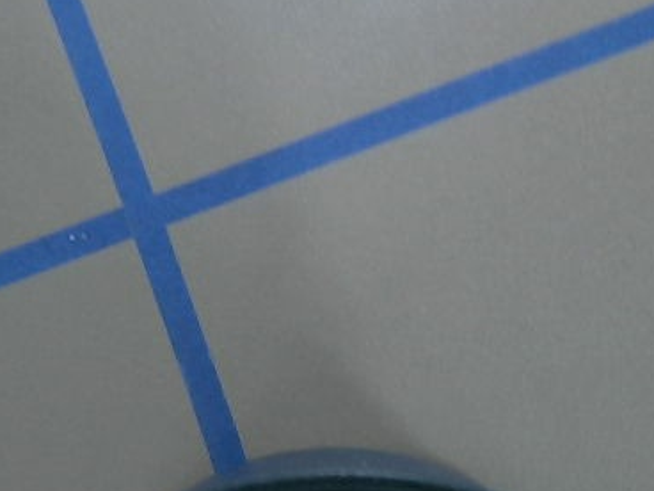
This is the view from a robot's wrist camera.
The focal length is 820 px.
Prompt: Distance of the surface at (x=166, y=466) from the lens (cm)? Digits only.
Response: 23.3

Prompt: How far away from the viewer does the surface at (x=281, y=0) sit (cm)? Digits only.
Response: 24.9

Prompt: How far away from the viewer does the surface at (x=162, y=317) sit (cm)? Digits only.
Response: 23.8

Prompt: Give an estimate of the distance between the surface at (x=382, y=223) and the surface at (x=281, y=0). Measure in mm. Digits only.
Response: 74

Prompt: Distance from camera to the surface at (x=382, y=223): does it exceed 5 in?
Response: Yes.

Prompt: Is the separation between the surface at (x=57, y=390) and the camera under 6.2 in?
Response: No.

